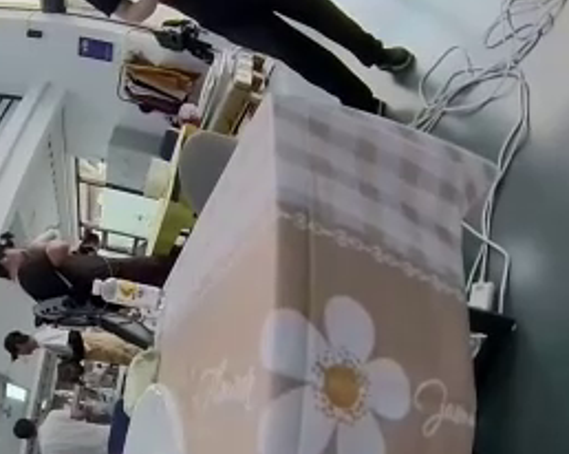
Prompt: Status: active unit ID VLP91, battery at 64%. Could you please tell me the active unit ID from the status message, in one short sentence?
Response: The active unit ID is VLP91.

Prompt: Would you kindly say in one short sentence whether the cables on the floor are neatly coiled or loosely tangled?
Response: The cables are loosely tangled on the floor.

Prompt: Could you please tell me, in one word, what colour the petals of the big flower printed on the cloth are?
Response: White

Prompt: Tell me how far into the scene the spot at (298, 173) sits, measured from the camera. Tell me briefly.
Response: Around 0.386 m.

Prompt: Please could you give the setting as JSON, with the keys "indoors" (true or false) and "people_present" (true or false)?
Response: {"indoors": true, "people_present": true}

